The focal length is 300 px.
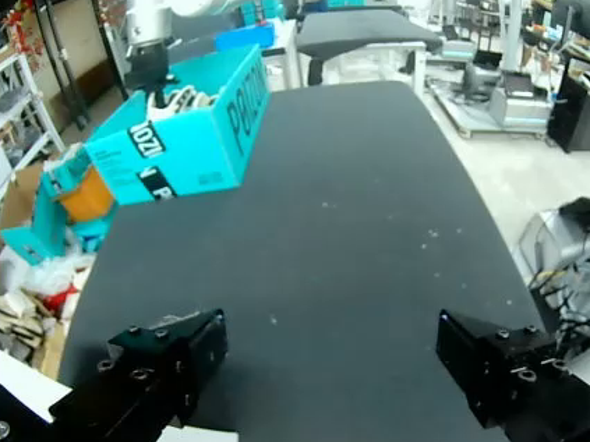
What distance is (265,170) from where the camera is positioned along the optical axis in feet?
1.741

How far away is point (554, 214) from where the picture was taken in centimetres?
78.4

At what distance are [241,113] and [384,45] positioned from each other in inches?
39.08

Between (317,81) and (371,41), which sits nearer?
(371,41)

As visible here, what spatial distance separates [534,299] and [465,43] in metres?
2.822

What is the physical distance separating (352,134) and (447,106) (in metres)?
1.714

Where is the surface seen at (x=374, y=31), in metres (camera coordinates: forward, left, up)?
(1.238, -0.378, 0.967)

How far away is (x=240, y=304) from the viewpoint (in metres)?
0.356

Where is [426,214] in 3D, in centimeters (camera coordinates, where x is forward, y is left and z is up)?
(39.5, -18.7, 0.9)

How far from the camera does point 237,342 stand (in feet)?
1.057

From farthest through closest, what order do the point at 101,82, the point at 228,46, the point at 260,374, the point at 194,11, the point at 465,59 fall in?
the point at 101,82 → the point at 465,59 → the point at 228,46 → the point at 194,11 → the point at 260,374

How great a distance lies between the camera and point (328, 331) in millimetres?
312

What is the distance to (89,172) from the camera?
4.408 ft

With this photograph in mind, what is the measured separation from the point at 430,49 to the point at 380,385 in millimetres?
1428

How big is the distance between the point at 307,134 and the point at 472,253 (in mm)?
396

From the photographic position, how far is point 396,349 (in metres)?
0.280

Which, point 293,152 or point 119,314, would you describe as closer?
point 119,314

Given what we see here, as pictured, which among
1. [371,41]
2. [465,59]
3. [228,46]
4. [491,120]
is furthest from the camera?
[465,59]

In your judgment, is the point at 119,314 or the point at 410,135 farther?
the point at 410,135

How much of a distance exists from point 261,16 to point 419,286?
65.95 inches

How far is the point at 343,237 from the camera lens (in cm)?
39.7

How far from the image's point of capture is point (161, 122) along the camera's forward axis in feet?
1.339

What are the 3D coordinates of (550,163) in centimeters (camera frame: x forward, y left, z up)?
(136.6, -165.1, 36.9)
